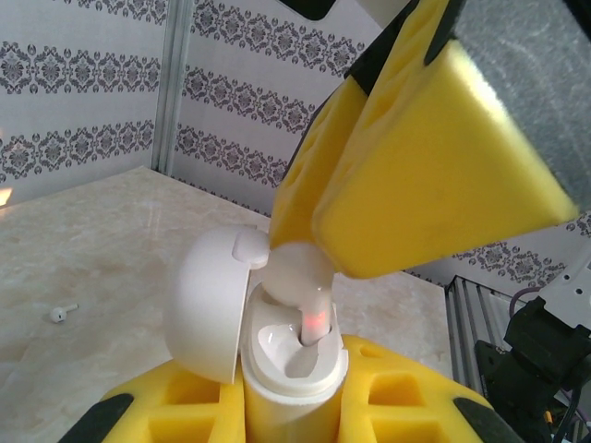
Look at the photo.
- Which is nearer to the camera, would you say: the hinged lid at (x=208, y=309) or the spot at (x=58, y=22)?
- the hinged lid at (x=208, y=309)
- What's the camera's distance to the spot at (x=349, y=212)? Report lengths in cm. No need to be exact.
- approximately 7 cm
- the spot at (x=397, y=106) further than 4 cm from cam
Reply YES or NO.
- YES
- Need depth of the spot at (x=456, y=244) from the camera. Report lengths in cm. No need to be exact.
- approximately 6 cm
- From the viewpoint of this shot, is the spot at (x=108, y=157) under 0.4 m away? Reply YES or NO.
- NO
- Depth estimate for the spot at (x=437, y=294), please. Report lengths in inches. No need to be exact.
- approximately 27 in
